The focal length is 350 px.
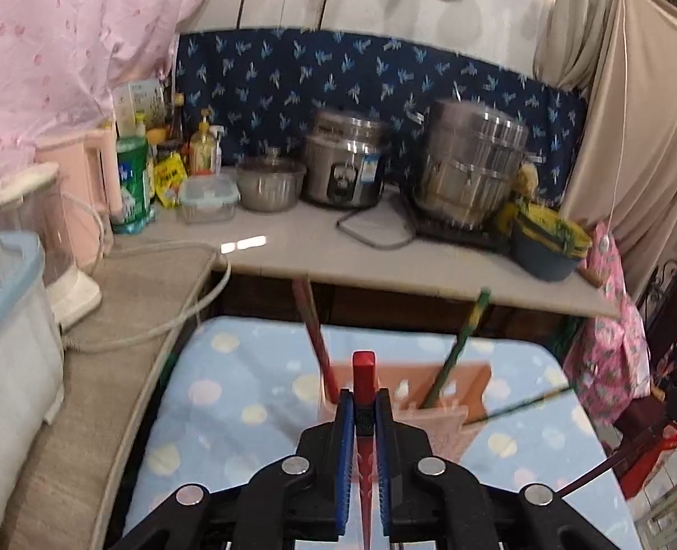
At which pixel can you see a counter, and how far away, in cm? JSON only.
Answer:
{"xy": [341, 248], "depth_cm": 76.8}

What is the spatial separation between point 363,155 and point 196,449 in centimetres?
75.8

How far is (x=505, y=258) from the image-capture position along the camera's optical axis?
87.9cm

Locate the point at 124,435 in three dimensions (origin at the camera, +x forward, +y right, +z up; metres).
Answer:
(0.291, -0.236, -0.165)

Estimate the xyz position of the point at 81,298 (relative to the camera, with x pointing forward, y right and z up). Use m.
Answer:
(0.422, -0.395, -0.025)

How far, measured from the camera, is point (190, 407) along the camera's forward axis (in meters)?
0.41

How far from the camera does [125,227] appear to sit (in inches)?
26.79

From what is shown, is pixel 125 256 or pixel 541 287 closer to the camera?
pixel 125 256

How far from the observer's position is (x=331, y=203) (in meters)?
0.92

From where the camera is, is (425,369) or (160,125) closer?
(425,369)

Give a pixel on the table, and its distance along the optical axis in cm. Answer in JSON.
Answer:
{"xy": [228, 394], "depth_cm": 43.9}

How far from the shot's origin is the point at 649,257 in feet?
3.21

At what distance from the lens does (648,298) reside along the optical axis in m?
1.04

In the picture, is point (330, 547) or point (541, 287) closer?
point (330, 547)

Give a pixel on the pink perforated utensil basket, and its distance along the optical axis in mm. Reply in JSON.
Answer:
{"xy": [453, 388], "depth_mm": 366}

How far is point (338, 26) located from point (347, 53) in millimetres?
165

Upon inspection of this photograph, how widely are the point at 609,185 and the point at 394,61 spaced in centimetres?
88.0

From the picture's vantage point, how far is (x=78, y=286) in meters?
0.44

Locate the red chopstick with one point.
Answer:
(364, 439)

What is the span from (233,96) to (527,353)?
113.7 centimetres

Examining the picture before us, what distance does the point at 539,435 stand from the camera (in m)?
0.42
